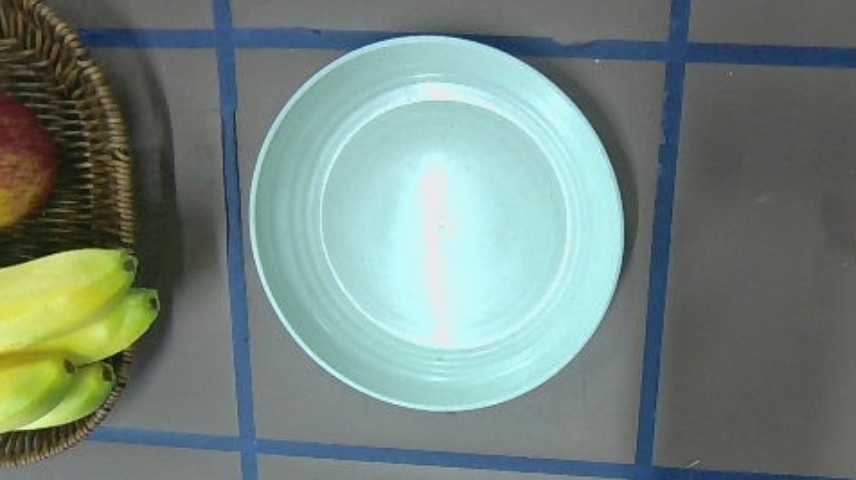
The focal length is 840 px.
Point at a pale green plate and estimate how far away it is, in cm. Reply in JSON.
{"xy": [436, 205], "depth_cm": 45.2}
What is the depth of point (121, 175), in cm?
43.4
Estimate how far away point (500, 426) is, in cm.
49.2
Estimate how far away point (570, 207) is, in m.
0.443
